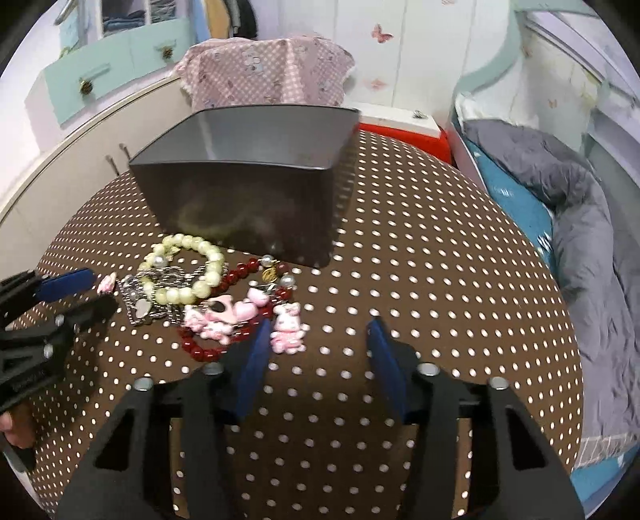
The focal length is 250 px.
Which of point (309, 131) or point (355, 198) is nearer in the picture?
point (309, 131)

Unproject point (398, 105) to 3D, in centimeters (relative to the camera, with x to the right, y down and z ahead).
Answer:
(49.6, -97.4, 127.3)

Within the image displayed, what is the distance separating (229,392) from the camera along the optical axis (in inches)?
2.47

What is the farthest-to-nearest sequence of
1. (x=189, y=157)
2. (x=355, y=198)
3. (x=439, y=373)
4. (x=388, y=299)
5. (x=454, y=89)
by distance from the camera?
(x=454, y=89) > (x=355, y=198) > (x=388, y=299) > (x=189, y=157) > (x=439, y=373)

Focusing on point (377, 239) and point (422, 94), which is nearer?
point (377, 239)

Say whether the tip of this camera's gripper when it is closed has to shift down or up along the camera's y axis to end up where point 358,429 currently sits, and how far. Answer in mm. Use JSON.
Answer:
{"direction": "down", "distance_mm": 41}

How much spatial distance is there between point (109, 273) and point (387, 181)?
0.820ft

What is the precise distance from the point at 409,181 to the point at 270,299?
16.3 centimetres

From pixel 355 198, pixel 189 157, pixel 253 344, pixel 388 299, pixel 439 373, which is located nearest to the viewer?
pixel 439 373

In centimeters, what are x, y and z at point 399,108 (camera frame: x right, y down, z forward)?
(50.1, -95.9, 128.0)

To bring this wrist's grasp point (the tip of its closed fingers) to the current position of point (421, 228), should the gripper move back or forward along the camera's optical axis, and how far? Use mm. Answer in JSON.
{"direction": "forward", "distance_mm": 43}

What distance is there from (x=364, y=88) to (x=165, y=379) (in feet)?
5.388

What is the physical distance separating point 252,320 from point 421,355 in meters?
0.091

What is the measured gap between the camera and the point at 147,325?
12.3cm

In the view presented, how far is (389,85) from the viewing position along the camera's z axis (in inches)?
46.52

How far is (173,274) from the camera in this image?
145 mm

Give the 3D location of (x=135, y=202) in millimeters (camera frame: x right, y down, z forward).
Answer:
(-192, -62, 201)

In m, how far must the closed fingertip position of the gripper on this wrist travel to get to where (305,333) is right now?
0.010

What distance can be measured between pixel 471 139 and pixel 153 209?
131.1 centimetres

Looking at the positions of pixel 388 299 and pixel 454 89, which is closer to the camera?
pixel 388 299

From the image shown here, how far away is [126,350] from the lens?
11.1 cm

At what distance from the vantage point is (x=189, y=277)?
0.145 metres

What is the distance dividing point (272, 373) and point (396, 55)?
5.296ft

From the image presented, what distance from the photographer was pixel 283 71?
67.3 cm

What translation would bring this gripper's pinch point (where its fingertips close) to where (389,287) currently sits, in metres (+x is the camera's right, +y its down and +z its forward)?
(0.040, -0.021, 0.012)

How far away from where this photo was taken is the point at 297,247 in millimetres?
139

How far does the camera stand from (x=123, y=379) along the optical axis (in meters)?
0.099
